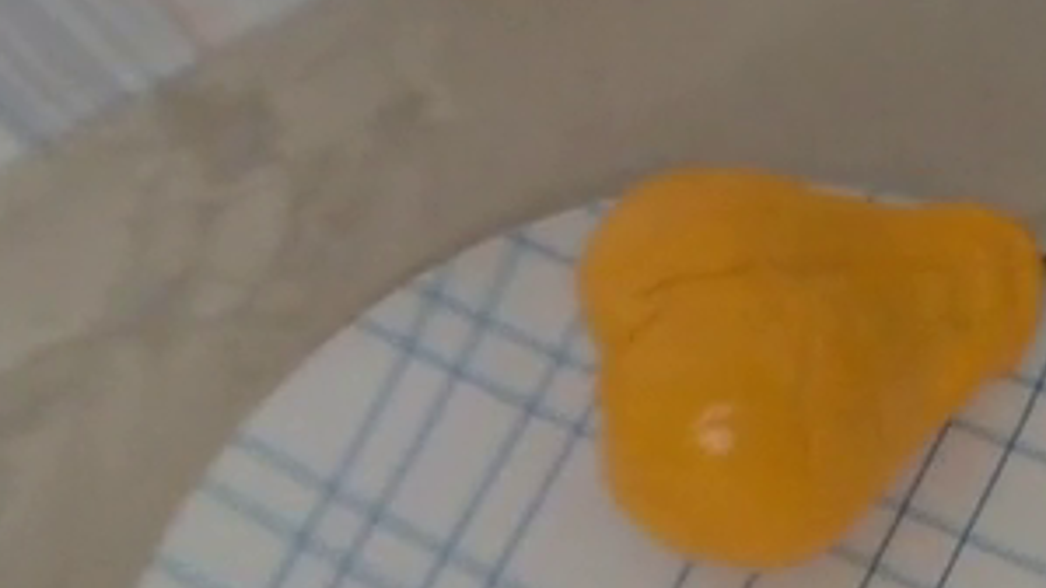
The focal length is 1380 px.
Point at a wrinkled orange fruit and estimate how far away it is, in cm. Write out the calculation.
Location: (788, 330)
Opposite edges: (764, 570), (826, 190)
Span in pixels = √((826 - 764)² + (570 - 190)²) = 385 px
Physical span ≈ 6.5 cm
Depth = focal length × physical span / span in pixels = 1380 × 6.5 / 385 = 23.3 cm
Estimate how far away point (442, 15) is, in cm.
35.2
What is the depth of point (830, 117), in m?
0.303
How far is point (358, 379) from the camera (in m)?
0.306
